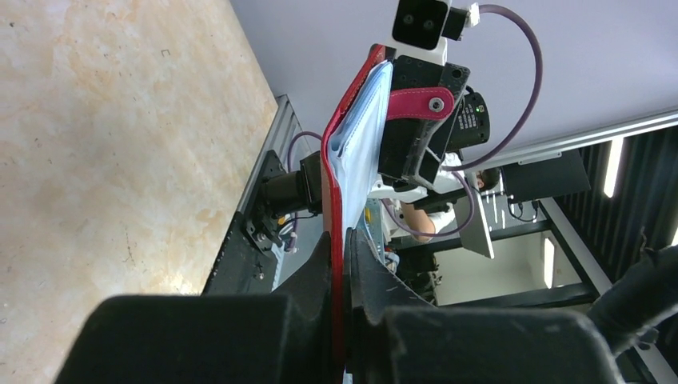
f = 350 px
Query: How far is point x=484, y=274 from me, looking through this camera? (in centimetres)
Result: roughly 464.6 cm
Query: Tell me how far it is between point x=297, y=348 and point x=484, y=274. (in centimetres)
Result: roughly 509.9 cm
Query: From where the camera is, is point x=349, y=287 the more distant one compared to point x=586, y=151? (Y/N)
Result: N
